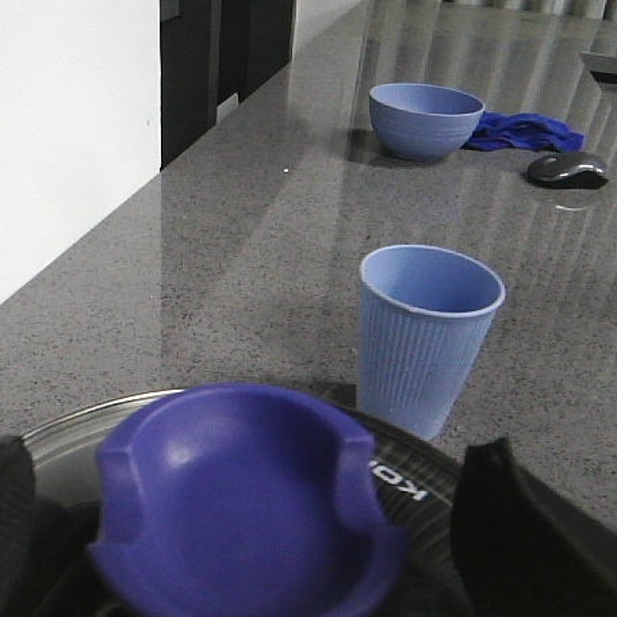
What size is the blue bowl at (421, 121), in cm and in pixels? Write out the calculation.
Actual span ≈ 12.6 cm
Opposite edges: (371, 121), (478, 121)
Span in the image = 478 - 371 = 107 px
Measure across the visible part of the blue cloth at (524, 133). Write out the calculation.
Actual span ≈ 4.9 cm
Opposite edges: (524, 147), (525, 113)
Span in the image = √((525 - 524)² + (147 - 113)²) = 34 px
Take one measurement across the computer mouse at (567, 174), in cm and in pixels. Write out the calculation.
Actual span ≈ 4.4 cm
Opposite edges: (567, 152), (567, 187)
Span in the image = 187 - 152 = 35 px
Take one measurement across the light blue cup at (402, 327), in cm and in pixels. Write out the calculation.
Actual span ≈ 7.0 cm
Opposite edges: (360, 307), (472, 361)
Span in the image = √((472 - 360)² + (361 - 307)²) = 124 px
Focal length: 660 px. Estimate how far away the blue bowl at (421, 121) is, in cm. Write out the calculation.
Distance = focal length · actual span / span in the image = 660 · 12.6 / 107 = 77.7 cm
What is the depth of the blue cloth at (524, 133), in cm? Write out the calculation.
Distance = focal length · actual span / span in the image = 660 · 4.9 / 34 = 95.1 cm
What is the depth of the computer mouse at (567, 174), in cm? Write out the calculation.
Distance = focal length · actual span / span in the image = 660 · 4.4 / 35 = 83.0 cm
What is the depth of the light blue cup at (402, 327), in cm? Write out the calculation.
Distance = focal length · actual span / span in the image = 660 · 7.0 / 124 = 37.3 cm
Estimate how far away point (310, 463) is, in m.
0.139
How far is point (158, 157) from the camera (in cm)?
76.0
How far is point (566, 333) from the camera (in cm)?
53.3
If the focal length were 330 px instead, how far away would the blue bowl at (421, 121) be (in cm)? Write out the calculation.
Distance = focal length · actual span / span in the image = 330 · 12.6 / 107 = 38.9 cm
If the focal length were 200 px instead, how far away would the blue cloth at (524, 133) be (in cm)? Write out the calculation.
Distance = focal length · actual span / span in the image = 200 · 4.9 / 34 = 28.8 cm
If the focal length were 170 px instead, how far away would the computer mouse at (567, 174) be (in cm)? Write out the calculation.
Distance = focal length · actual span / span in the image = 170 · 4.4 / 35 = 21.4 cm
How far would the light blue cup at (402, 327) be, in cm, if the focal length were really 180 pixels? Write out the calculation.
Distance = focal length · actual span / span in the image = 180 · 7.0 / 124 = 10.2 cm
